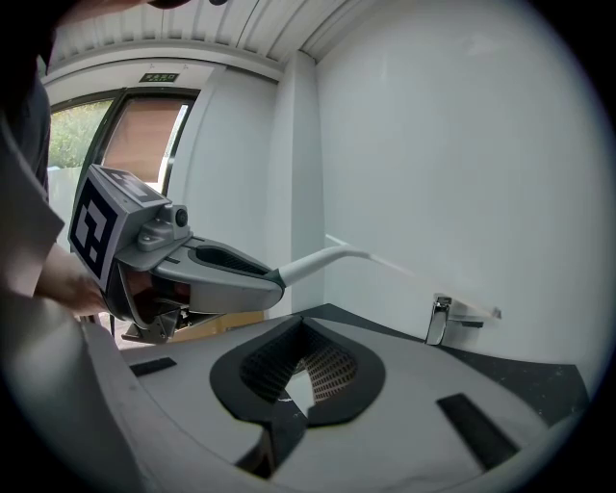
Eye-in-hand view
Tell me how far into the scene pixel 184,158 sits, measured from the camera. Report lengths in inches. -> Approx. 24.9 inches
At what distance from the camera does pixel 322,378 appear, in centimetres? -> Approx. 7.4 centimetres
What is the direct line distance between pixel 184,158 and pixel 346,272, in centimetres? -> Approx. 111.7 centimetres
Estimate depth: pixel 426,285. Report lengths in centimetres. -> Approx. 38.1 centimetres
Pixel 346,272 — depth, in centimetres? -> Approx. 63.9 centimetres
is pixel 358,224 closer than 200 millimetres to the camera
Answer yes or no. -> No
